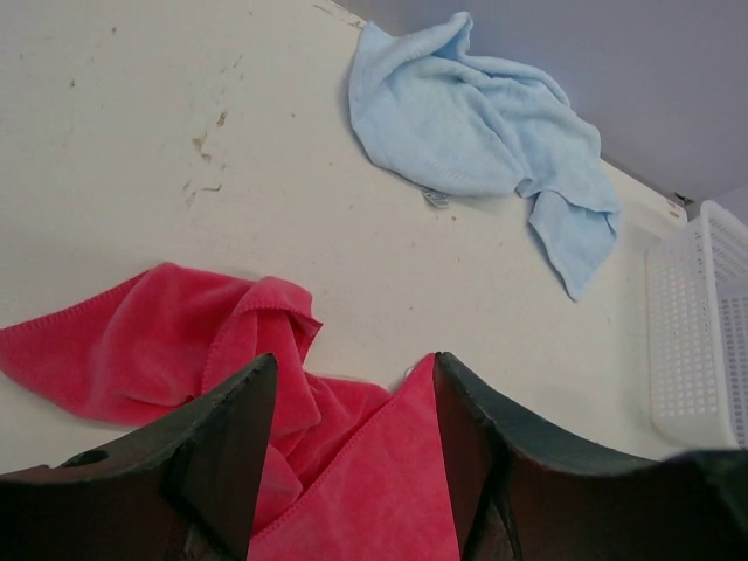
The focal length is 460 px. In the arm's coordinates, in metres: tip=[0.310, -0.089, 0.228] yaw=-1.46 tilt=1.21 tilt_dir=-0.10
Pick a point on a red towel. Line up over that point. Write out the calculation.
Red towel: at (131, 353)
Where the gripper would land: (217, 399)
Error right in the picture ≈ -0.060 m
Error up in the picture ≈ 0.025 m
Picture right, in the arm's axes = (cos(yaw), sin(yaw)) = (cos(-1.46), sin(-1.46)) = (0.111, -0.994)
Picture up, in the arm's axes = (-sin(yaw), cos(yaw)) = (0.994, 0.111)
Move = error right × picture right + error up × picture up = -0.060 × (0.111, -0.994) + 0.025 × (0.994, 0.111) = (0.018, 0.062) m
Goal = tip + move = (0.310, -0.089) + (0.018, 0.062) = (0.328, -0.027) m
Length of the move = √(0.018² + 0.062²) = 0.065 m
Lined up already (within 0.02 m)? 0.065 ≥ 0.02, so no
